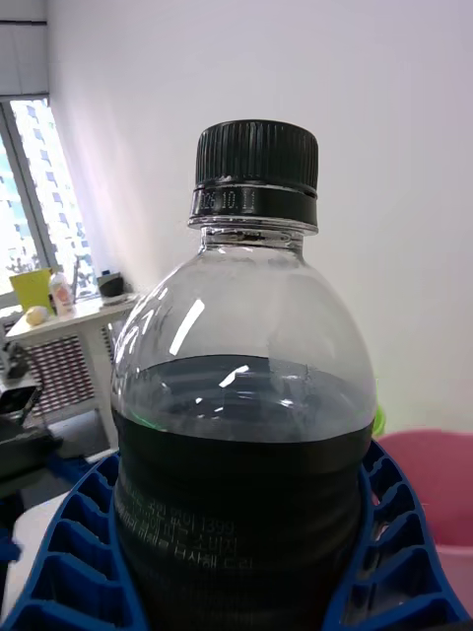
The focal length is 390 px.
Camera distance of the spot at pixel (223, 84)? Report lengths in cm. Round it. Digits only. 75
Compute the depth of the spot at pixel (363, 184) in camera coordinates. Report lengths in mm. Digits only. 528
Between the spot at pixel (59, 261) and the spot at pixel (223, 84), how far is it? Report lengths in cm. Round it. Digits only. 230
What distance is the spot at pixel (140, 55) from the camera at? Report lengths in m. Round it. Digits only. 1.05
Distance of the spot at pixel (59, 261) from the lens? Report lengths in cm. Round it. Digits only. 271
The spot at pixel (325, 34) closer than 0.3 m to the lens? No
